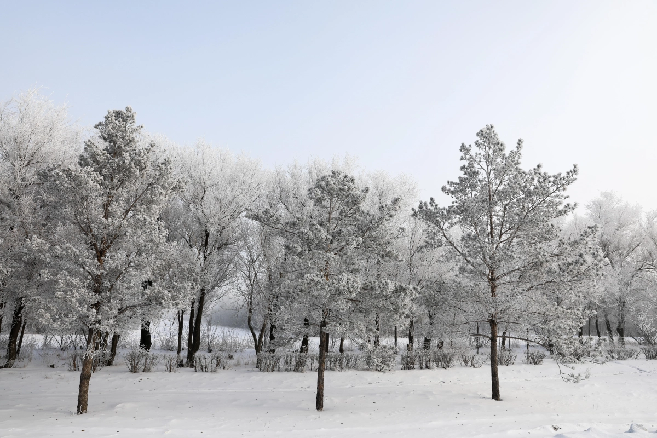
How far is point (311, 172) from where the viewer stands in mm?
18641

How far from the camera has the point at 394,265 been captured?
18734 millimetres

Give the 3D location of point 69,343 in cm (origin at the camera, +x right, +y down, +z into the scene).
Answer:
(-1313, 629, 1880)

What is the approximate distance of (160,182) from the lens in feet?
30.1

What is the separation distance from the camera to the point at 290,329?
986 cm

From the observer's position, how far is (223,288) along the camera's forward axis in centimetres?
1714

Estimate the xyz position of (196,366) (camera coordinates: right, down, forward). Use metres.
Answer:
(-5.01, 5.59, 14.09)

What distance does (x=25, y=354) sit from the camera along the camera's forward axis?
15.9 meters

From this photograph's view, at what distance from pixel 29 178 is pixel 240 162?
796 centimetres

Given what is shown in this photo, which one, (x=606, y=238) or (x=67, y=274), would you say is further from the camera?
(x=606, y=238)

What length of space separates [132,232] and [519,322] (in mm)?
10012

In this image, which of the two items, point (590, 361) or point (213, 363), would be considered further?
point (213, 363)

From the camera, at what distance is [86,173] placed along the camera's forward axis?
320 inches

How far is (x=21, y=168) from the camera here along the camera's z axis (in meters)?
13.4

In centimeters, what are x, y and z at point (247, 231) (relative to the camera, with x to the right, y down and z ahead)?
(-378, 60, 1722)

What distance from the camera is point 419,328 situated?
13.6m

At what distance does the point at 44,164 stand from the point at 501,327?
55.9 feet

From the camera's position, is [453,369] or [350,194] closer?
[350,194]

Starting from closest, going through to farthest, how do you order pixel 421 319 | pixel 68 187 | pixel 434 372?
pixel 68 187
pixel 434 372
pixel 421 319

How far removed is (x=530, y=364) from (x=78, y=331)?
59.2 ft

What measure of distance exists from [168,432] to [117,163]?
5.99m

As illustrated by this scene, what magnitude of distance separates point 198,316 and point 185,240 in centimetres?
346

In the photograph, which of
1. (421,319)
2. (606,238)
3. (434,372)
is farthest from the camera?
(606,238)
